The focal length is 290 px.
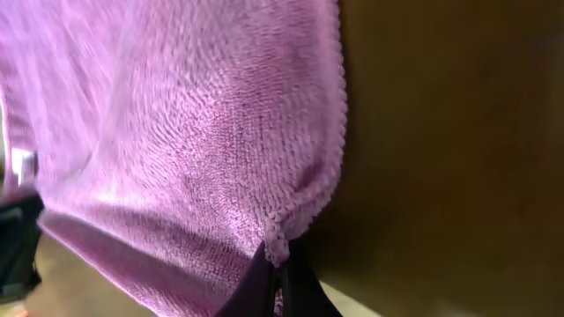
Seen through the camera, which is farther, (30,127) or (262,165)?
(30,127)

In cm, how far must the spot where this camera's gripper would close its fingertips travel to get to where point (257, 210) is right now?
1.8

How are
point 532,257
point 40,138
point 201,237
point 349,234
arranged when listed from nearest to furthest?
point 532,257, point 349,234, point 201,237, point 40,138

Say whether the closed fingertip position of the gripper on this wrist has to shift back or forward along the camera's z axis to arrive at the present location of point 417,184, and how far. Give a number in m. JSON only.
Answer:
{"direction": "back", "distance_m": 0.024}

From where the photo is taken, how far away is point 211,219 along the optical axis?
0.374 feet

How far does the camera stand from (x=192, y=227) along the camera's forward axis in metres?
0.124

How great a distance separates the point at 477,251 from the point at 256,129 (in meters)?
0.068

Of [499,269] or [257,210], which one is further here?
[257,210]

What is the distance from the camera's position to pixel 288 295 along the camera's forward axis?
6.3cm

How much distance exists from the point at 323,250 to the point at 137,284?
4.05 inches

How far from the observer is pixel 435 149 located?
0.067 m

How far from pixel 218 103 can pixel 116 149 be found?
0.278ft

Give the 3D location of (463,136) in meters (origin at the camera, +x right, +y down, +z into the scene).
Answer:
(0.041, -0.005, 0.064)

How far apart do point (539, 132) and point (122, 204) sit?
17.3 centimetres

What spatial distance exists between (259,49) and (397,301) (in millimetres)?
84

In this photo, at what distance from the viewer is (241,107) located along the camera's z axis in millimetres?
97

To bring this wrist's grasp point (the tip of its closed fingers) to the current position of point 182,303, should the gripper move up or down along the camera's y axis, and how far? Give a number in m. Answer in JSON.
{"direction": "down", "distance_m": 0.029}

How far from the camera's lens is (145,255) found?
0.146 m

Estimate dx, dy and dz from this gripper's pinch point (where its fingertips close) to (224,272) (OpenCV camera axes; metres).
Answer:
(-0.022, 0.011, 0.019)

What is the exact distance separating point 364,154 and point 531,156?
1.35 inches

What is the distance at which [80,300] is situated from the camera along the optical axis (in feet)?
0.787

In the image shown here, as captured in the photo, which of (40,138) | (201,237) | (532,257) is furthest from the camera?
(40,138)

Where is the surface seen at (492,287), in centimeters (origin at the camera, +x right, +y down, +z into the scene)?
(4.8, 2.9, 6.4)

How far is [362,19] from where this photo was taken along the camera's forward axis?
7.3cm

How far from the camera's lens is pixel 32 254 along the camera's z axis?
240 millimetres

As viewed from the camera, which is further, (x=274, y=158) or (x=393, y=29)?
(x=274, y=158)

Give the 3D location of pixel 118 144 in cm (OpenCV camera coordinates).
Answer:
(-8.7, -0.7, 15.3)
